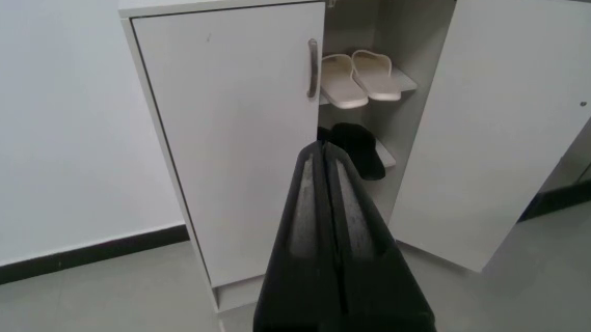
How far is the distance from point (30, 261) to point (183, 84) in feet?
2.846

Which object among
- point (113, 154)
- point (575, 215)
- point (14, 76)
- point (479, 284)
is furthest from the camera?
point (575, 215)

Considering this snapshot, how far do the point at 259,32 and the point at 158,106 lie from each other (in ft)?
0.554

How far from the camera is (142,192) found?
929 mm

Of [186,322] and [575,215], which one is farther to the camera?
[575,215]

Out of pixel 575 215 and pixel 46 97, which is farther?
pixel 575 215

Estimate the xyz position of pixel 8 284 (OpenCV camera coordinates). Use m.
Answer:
(-0.827, 0.343, 0.970)

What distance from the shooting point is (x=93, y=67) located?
2.247 ft

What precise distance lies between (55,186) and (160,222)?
29.0 centimetres

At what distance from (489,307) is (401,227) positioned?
0.388 meters

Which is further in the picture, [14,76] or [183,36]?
[14,76]

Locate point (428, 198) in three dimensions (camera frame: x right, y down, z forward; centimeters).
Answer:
(31.4, 7.7, 80.3)

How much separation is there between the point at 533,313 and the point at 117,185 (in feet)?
4.013

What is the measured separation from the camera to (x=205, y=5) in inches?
15.91

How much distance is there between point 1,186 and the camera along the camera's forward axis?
791 millimetres

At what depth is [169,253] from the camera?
3.446 ft

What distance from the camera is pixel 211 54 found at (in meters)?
0.447

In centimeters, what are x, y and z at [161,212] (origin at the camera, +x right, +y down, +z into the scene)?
(-39.3, 13.5, 99.5)

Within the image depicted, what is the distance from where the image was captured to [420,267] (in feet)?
3.450

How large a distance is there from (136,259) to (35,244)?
264mm

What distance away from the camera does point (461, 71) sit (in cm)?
60.0

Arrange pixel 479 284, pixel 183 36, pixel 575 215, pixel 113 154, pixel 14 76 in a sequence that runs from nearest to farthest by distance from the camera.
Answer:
pixel 183 36
pixel 14 76
pixel 113 154
pixel 479 284
pixel 575 215

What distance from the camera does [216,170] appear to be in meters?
0.576
